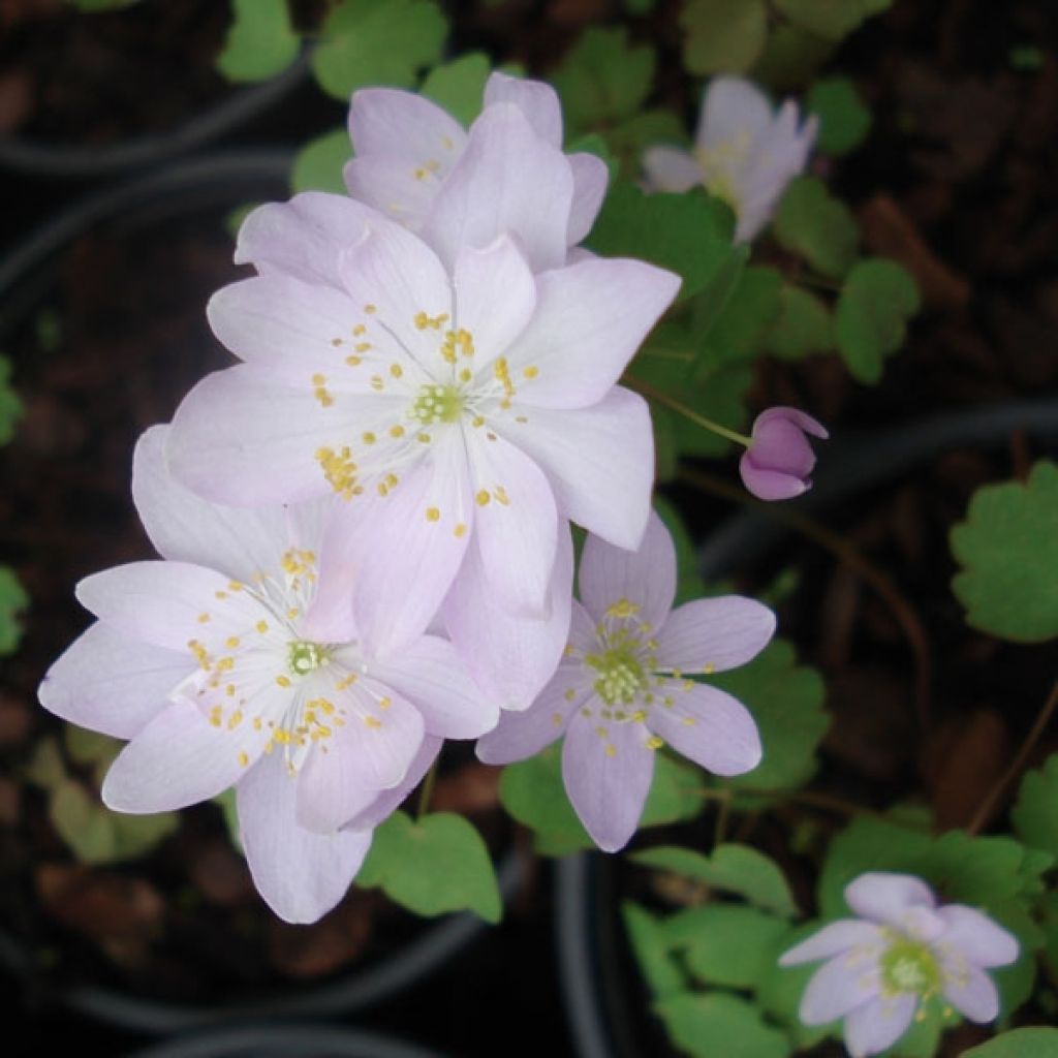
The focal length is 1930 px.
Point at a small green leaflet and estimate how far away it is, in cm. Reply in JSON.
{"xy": [433, 866], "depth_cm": 13.9}
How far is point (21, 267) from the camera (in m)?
0.200
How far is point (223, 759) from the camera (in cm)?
13.0
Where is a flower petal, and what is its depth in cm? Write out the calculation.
Position in the image: (508, 632)
Edges: (499, 707), (559, 527)
Span in pixels = √((559 - 499)² + (707 - 527)²) = 190 px
Actual span ≈ 1.2 cm
Distance from the camera = focal length · actual span / span in pixels = 1930 · 1.2 / 190 = 12.2 cm
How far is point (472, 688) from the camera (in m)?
0.122
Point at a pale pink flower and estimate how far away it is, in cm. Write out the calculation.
Position in the image: (255, 689)
Edges: (132, 481), (378, 820)
Span in pixels = √((378 - 132)² + (820 - 481)²) = 419 px
Actual span ≈ 2.8 cm
Distance from the camera = focal length · actual span / span in pixels = 1930 · 2.8 / 419 = 12.9 cm
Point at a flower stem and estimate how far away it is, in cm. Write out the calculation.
Position in the image: (852, 564)
Edges: (681, 467), (931, 659)
Span in pixels = √((931 - 681)² + (659 - 467)²) = 315 px
Actual span ≈ 2.7 cm
Distance from the camera = focal length · actual span / span in pixels = 1930 · 2.7 / 315 = 16.5 cm
